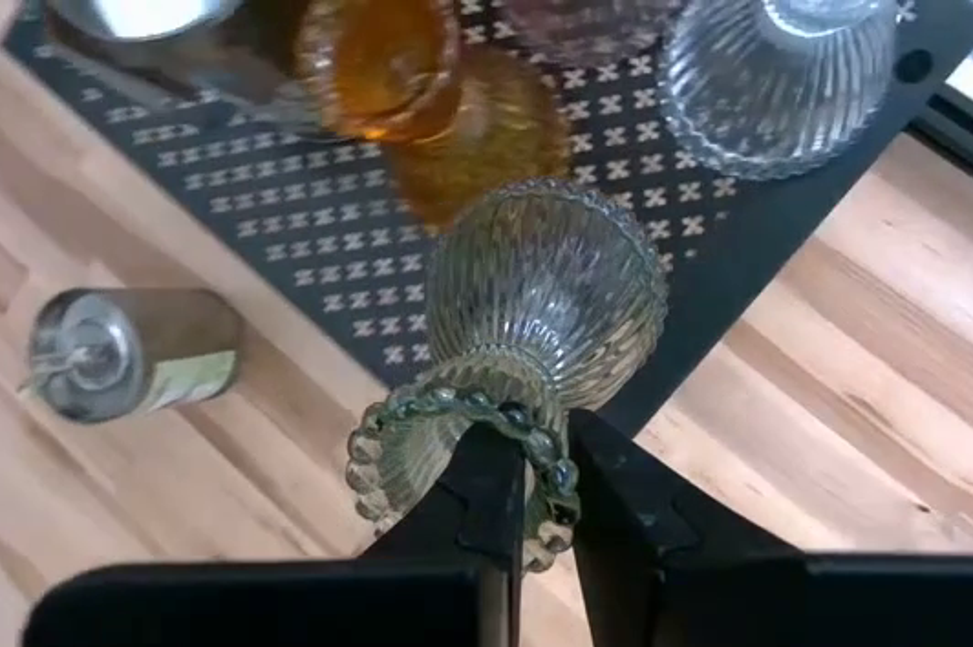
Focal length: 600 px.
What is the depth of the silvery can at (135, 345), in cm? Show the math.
Actual size ≈ 6.9 cm
Edge pixels: (135, 289), (135, 412)
Apparent size = 412 - 289 = 123 px
Distance from the camera = focal length · actual size / apparent size = 600 · 6.9 / 123 = 33.7 cm
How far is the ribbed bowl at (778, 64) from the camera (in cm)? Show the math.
Actual size ≈ 6.7 cm
Edge pixels: (661, 89), (887, 89)
Apparent size = 887 - 661 = 226 px
Distance from the camera = focal length · actual size / apparent size = 600 · 6.7 / 226 = 17.8 cm
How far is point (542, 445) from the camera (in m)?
0.09
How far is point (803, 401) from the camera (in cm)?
31.5
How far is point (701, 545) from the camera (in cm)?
6.0
